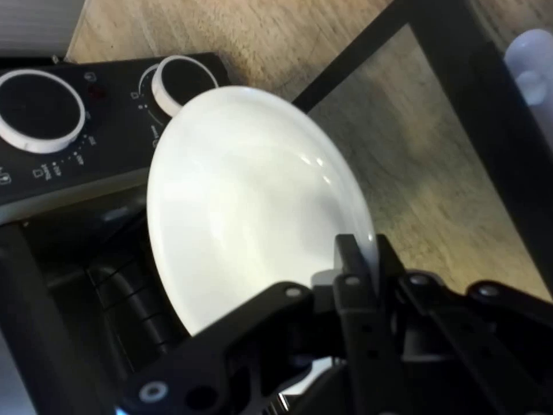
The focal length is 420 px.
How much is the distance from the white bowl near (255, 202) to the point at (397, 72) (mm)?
123 mm.

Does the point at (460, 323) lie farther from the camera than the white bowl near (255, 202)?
No.

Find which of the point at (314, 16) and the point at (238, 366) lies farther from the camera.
The point at (314, 16).

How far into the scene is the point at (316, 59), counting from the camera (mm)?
285 mm.

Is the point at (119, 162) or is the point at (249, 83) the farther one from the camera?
The point at (249, 83).

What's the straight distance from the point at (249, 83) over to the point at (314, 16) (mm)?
77 mm.

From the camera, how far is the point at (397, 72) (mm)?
249 mm.

